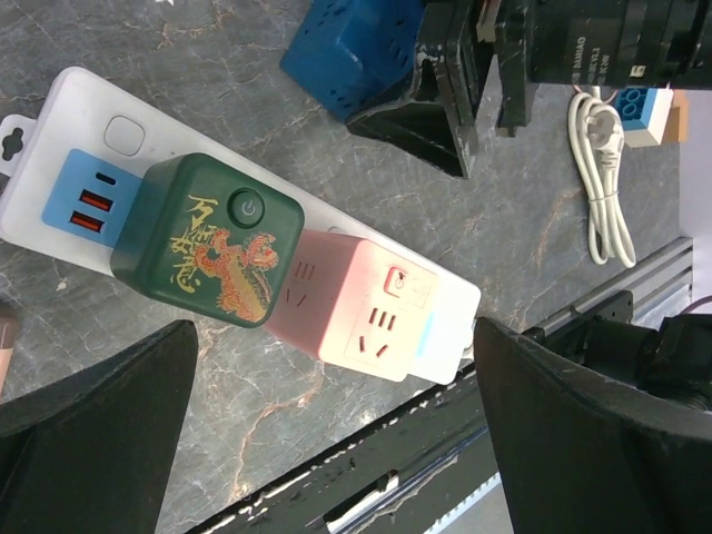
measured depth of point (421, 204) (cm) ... 36
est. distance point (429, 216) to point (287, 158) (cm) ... 13
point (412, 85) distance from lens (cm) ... 20
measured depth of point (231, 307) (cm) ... 18
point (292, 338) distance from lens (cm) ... 23
